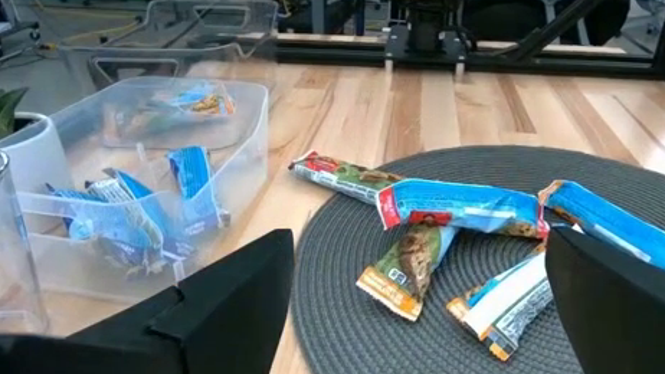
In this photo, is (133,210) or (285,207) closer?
(133,210)

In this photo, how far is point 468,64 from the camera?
0.677 m

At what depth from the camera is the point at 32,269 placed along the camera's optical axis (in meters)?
0.294

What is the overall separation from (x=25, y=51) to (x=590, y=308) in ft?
14.415

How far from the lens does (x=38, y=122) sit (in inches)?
14.90

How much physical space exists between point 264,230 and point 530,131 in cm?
32.0

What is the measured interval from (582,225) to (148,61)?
16.61 inches

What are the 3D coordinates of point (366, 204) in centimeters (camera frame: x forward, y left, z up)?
(39.4, -2.9, -1.5)

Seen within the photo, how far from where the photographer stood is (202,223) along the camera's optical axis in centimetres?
33.8

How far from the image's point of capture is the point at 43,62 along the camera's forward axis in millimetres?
3435

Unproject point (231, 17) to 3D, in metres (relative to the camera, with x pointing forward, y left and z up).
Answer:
(0.653, 0.139, 0.235)

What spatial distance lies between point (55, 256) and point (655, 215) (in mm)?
448

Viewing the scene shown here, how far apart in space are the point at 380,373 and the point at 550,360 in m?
0.097

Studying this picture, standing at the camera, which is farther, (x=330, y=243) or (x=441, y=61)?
(x=441, y=61)

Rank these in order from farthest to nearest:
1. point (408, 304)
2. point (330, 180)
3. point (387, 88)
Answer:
point (387, 88), point (330, 180), point (408, 304)

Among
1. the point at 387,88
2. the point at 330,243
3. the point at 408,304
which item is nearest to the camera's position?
the point at 408,304

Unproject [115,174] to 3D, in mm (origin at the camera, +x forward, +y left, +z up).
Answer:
(393, 173, 10)

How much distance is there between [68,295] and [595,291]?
33.0 centimetres

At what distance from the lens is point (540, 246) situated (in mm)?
325

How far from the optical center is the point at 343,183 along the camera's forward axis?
402 mm

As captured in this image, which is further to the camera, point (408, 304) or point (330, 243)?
point (330, 243)

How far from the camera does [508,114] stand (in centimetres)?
54.7

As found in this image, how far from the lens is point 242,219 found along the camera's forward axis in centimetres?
38.7
